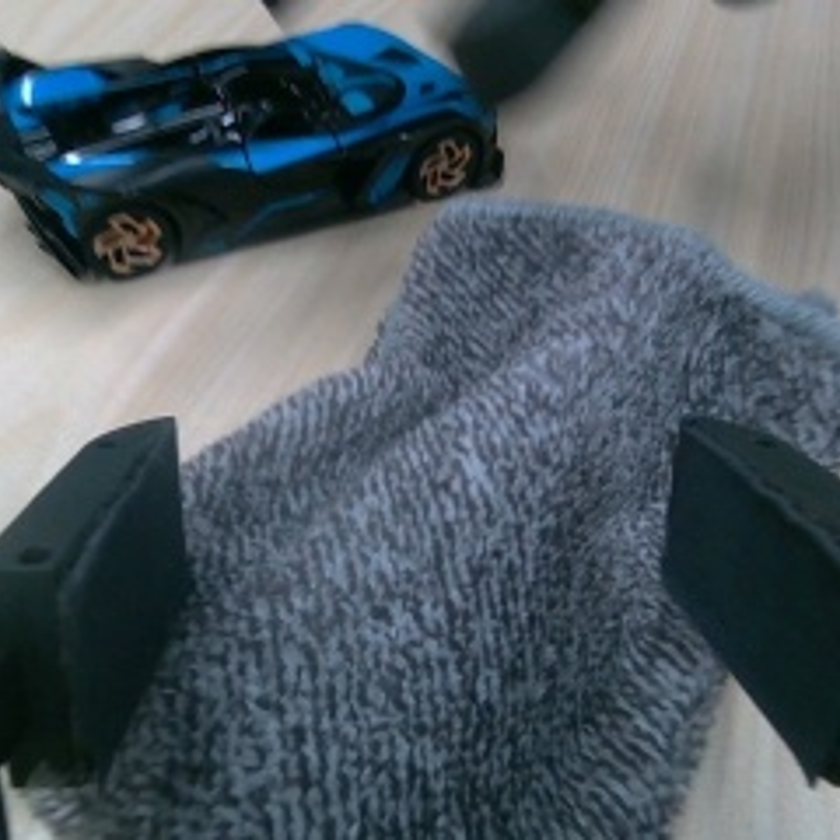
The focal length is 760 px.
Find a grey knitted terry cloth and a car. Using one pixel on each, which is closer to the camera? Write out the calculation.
Grey knitted terry cloth: pixel (439, 673), depth ≈ 9.4 cm
Car: pixel (204, 152), depth ≈ 19.0 cm
Compare the depths: 9.4 < 19.0
Closer to the camera: grey knitted terry cloth
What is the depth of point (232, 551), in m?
0.11
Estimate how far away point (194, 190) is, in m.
0.19
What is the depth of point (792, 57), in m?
0.30
